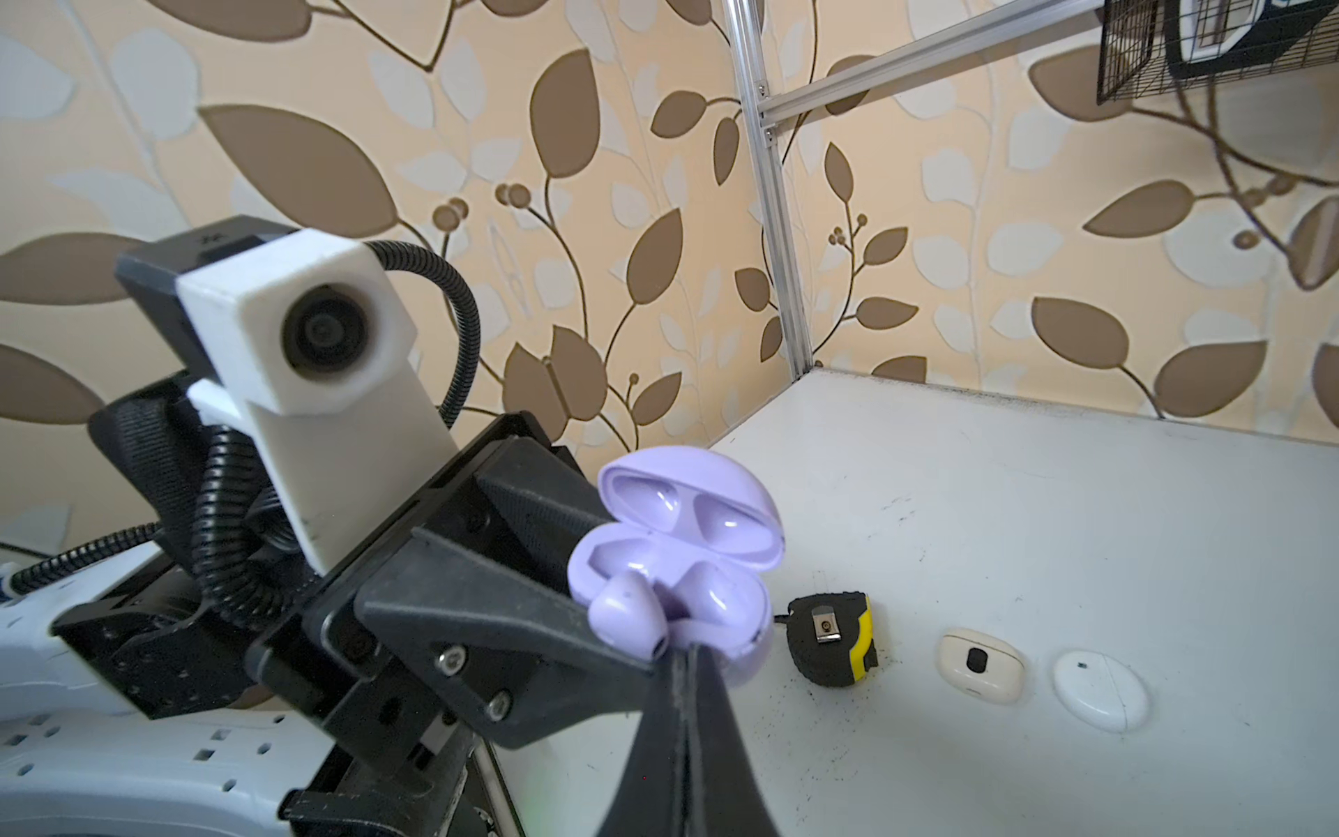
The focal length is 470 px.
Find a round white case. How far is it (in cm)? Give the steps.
Pixel: (1100, 689)
Endpoints: (1085, 721), (1116, 660)
Apparent span = √((1116 − 1085)² + (721 − 660)²) = 68 px
True span ≈ 4.6 cm
Distance from the camera = focal length × true span ÷ apparent span = 470 × 4.6 ÷ 68 = 31.8 cm
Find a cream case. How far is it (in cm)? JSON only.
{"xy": [982, 663], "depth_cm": 34.4}
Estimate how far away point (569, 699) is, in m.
0.12
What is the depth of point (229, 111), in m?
0.42
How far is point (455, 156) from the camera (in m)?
0.53
